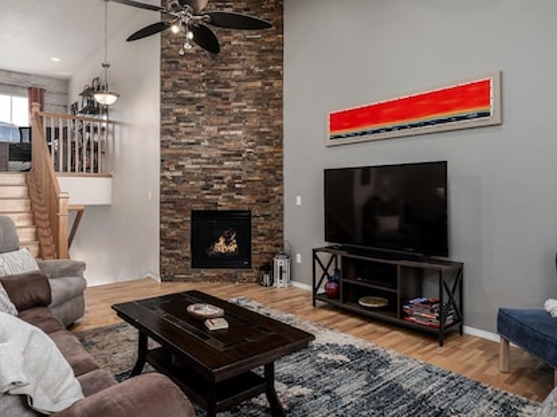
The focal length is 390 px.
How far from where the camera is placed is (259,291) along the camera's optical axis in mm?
4747

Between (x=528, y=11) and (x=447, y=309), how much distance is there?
2378 mm

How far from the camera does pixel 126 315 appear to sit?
7.71ft

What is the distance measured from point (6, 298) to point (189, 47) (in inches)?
81.3

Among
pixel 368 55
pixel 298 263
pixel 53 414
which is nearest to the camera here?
pixel 53 414

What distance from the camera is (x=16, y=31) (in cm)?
640

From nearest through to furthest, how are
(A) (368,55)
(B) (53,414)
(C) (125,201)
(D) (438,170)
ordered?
(B) (53,414) → (D) (438,170) → (A) (368,55) → (C) (125,201)

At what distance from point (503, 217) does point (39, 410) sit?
127 inches

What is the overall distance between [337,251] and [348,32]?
2.42m

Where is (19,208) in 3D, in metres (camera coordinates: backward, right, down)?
(-5.58, -3.75, -0.01)

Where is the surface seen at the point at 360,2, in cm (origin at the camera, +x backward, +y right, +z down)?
(-415, 88, -224)

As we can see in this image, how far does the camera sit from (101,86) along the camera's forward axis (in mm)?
7103

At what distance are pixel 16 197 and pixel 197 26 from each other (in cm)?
446

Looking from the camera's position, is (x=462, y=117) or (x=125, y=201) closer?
(x=462, y=117)

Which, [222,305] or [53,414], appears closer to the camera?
[53,414]

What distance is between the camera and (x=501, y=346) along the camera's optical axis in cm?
269

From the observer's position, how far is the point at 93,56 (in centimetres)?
769

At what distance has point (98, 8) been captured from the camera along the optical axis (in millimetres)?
5636

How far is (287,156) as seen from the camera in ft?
16.7

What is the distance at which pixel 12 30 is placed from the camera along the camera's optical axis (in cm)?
633

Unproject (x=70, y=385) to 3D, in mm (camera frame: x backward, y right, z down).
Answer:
(-1262, -666, 563)

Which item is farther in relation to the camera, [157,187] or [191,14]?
[157,187]

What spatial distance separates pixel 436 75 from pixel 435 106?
288mm
